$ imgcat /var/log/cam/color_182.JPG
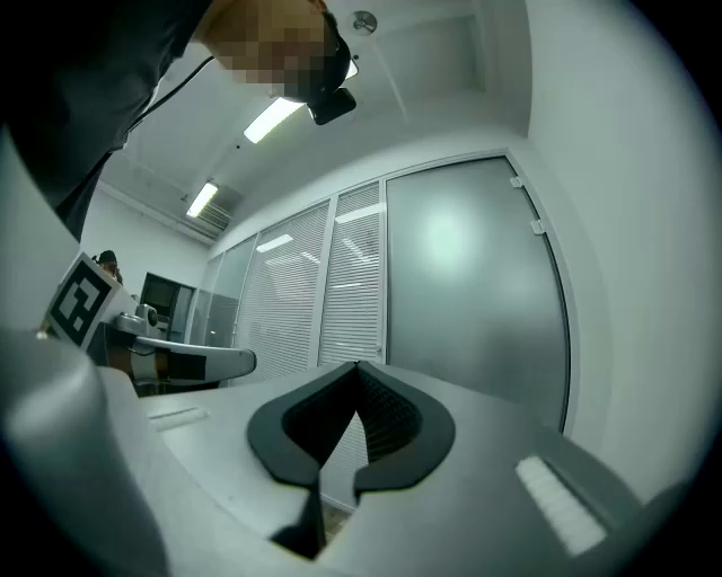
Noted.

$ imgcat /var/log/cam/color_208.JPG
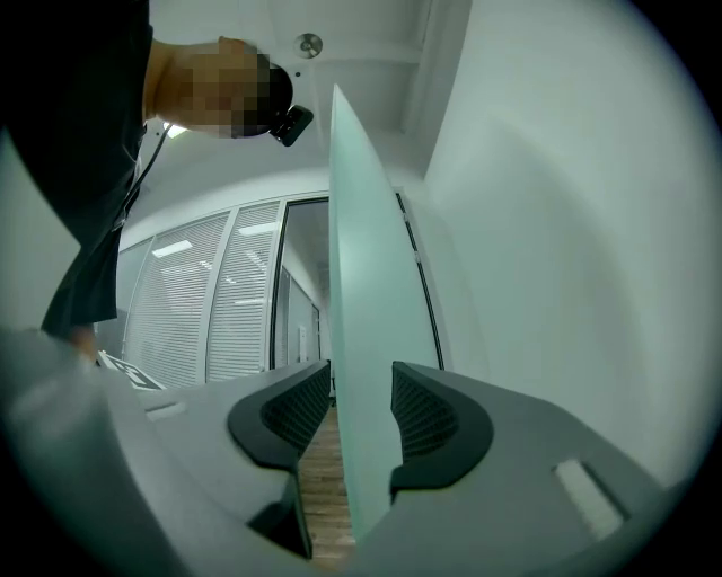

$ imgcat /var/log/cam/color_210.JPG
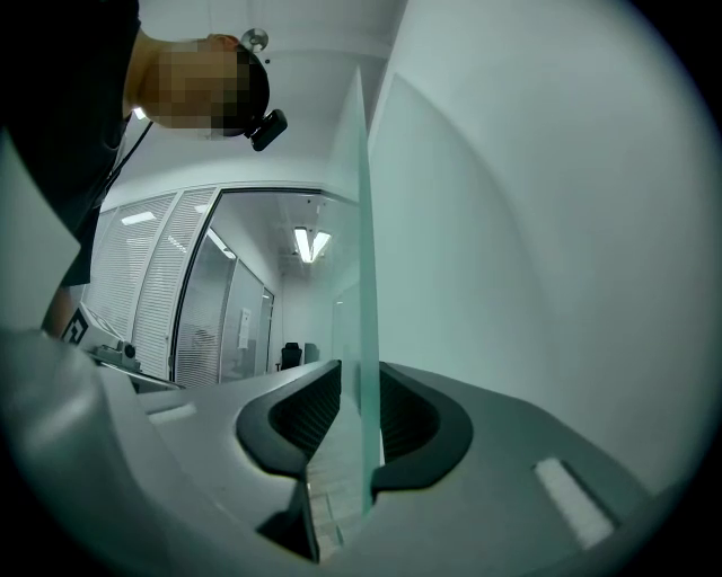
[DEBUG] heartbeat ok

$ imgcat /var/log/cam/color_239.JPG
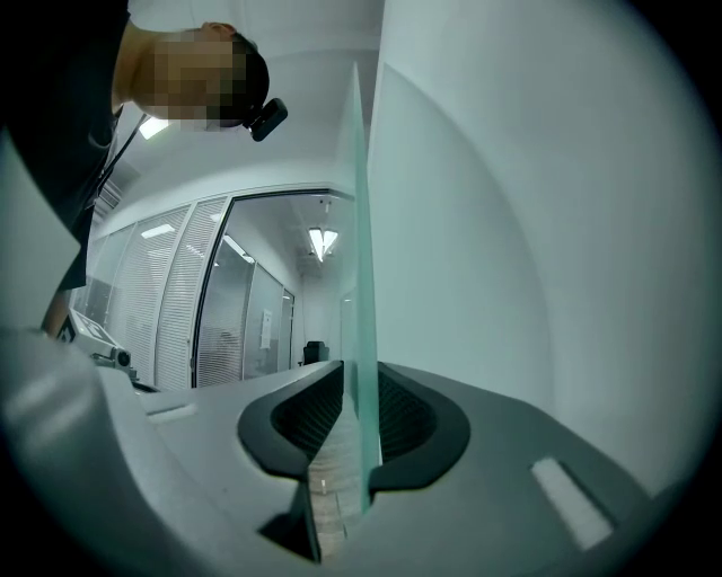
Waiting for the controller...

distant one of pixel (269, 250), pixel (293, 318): Pixel (293, 318)
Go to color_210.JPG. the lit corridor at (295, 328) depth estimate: 358.5cm
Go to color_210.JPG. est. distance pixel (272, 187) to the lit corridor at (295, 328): 319.9cm
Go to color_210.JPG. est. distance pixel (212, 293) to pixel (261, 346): 174.7cm
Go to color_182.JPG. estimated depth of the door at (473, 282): 70.4cm
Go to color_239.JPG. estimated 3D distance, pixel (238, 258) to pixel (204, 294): 105.7cm
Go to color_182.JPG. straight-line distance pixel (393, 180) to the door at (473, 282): 88.6cm
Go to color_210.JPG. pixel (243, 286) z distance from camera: 208.7cm
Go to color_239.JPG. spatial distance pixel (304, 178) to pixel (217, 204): 71.3cm
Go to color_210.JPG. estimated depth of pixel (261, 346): 277.0cm
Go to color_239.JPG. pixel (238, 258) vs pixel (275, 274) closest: Pixel (238, 258)
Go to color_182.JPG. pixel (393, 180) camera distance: 110.4cm
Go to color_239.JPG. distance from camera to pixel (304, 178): 107.2cm
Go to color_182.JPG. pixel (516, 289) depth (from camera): 60.2cm
